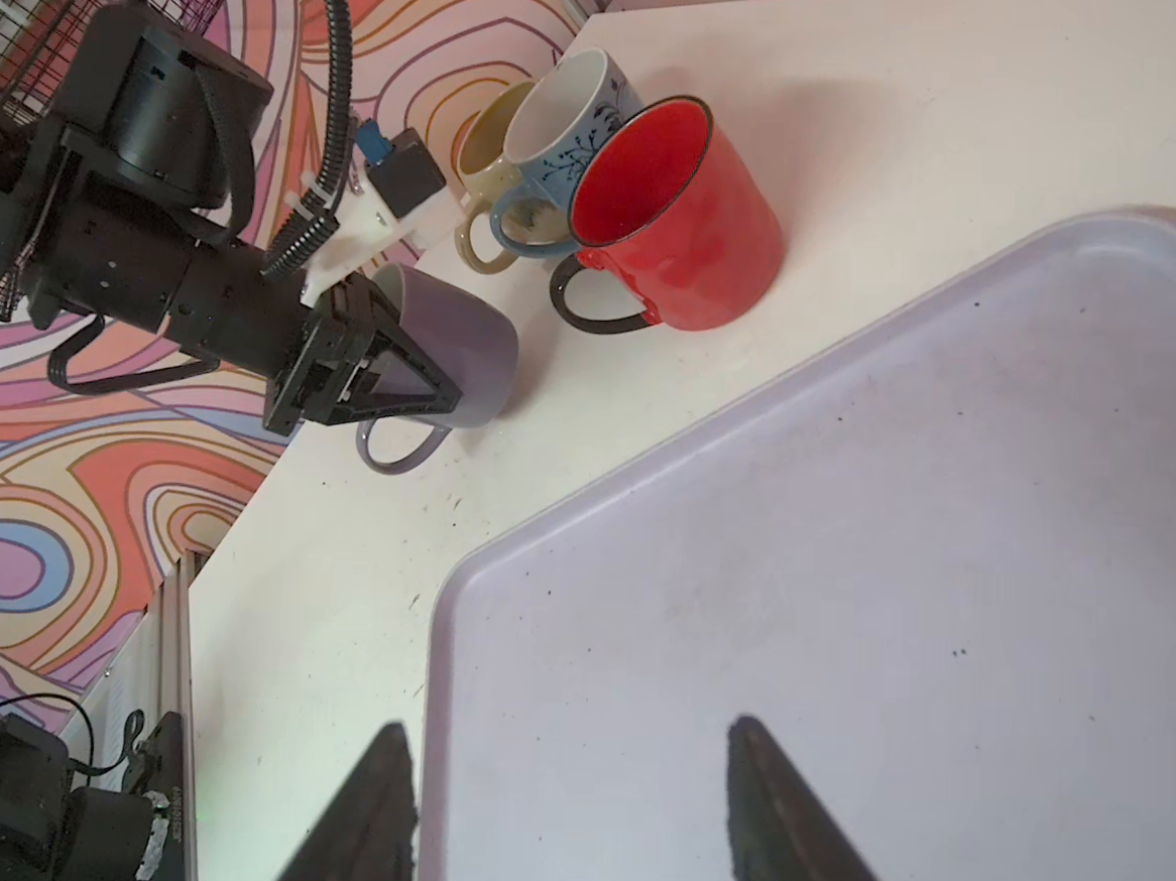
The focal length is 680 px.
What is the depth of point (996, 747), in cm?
20.7
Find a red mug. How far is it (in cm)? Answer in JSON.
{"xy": [672, 223], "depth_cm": 31.5}
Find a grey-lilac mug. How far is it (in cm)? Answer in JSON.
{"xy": [464, 332], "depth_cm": 40.8}
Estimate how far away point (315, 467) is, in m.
0.637
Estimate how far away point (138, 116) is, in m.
0.277
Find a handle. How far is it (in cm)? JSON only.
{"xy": [571, 268], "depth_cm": 35.6}
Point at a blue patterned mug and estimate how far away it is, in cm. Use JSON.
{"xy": [578, 105], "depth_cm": 40.5}
